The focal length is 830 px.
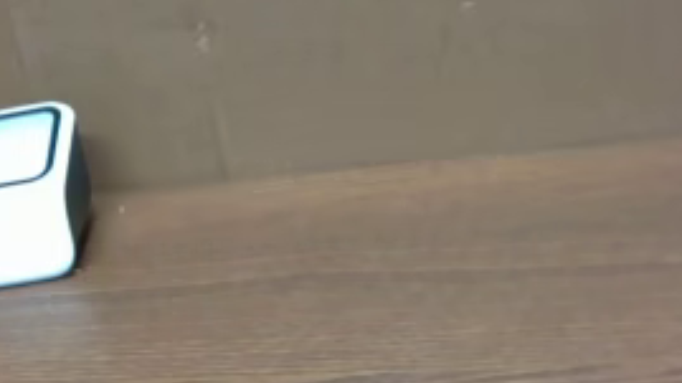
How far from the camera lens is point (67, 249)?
0.534 m

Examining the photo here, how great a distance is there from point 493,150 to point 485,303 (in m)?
0.205

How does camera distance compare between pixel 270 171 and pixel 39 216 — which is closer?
pixel 39 216

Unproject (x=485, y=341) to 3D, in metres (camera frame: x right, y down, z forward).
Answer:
(0.072, 0.076, 0.428)

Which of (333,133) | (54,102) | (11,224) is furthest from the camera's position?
(333,133)

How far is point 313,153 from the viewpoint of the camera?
25.63 inches

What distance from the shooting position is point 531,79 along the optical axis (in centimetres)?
61.4

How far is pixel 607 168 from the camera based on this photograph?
1.943 feet

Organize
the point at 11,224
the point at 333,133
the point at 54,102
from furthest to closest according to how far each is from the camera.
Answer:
the point at 333,133
the point at 54,102
the point at 11,224

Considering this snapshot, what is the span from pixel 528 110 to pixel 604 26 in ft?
0.251

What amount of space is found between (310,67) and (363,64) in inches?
1.56

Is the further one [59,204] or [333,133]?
[333,133]

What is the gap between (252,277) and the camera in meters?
0.515

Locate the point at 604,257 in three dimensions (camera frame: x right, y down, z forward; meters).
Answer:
(0.148, 0.038, 0.486)

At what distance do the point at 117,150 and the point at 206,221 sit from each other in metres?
0.124

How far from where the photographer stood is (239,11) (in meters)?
0.606

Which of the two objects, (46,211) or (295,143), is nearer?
(46,211)

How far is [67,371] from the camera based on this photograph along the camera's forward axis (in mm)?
444

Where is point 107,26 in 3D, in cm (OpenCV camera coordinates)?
(-18.0, -12.7, 61.7)

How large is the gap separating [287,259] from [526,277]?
14.8 centimetres

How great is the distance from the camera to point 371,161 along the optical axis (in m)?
0.651

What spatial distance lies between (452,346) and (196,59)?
315 millimetres

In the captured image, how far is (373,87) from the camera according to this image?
624mm
